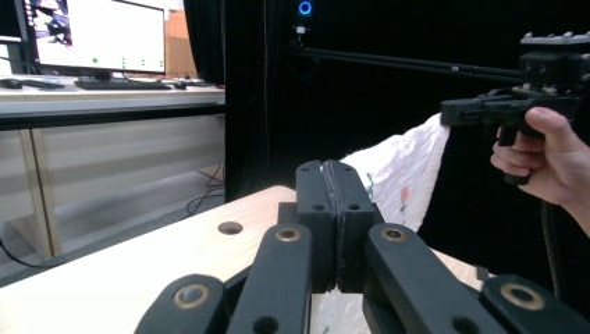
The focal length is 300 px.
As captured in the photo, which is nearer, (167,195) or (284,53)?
(284,53)

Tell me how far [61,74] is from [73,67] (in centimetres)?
14.6

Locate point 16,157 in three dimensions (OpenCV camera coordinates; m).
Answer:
(-1.101, -0.037, 1.182)

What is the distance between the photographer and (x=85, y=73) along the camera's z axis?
1548mm

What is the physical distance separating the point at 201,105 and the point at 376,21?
862 mm

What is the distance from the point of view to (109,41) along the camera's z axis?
5.082 ft

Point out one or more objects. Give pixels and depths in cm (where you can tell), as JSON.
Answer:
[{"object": "cloth", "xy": [407, 181]}, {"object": "monitor", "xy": [96, 35], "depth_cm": 149.8}]

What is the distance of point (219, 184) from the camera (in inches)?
92.72

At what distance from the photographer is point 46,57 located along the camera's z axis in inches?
54.04

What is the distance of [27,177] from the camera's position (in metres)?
1.228

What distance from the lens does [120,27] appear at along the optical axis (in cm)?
157.3

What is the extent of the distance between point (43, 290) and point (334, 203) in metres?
0.506

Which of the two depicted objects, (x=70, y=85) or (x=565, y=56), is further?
(x=70, y=85)

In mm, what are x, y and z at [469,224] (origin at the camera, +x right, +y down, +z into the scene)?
(580, 191, 998)

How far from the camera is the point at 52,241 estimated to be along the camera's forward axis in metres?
1.366

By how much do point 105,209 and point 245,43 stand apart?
1.318m

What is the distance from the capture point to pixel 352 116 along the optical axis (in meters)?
1.215

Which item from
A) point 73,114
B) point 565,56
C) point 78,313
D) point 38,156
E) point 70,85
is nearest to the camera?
point 565,56
